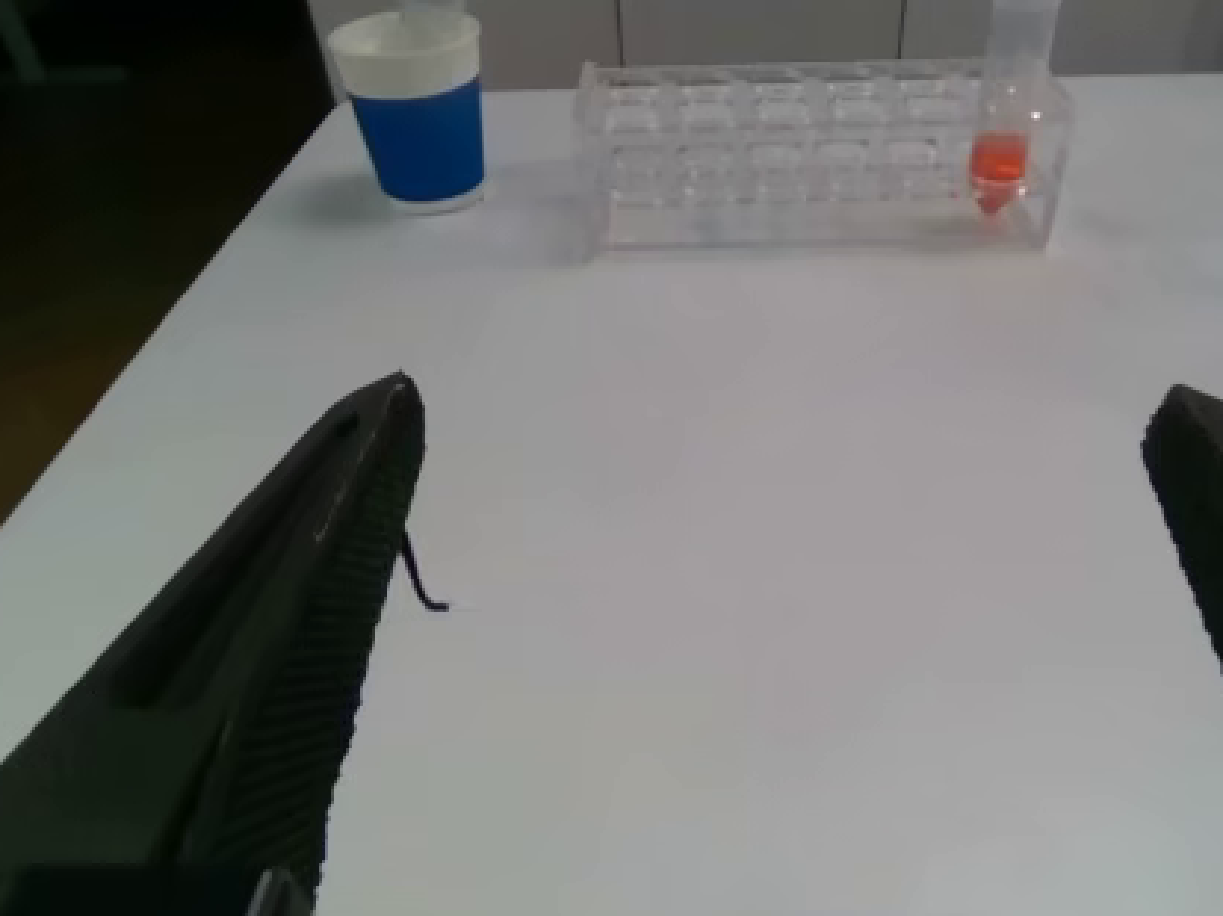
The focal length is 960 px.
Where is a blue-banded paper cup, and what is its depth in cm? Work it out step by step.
Location: (406, 63)
Opposite edges: (402, 18), (411, 210)
Size in the image = √((411 − 402)² + (210 − 18)²) = 192 px
Physical size ≈ 10.4 cm
Depth = focal length × physical size / size in the image = 960 × 10.4 / 192 = 52.0 cm
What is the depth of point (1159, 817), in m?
0.258
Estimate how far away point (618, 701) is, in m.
0.291
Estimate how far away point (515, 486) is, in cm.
36.5
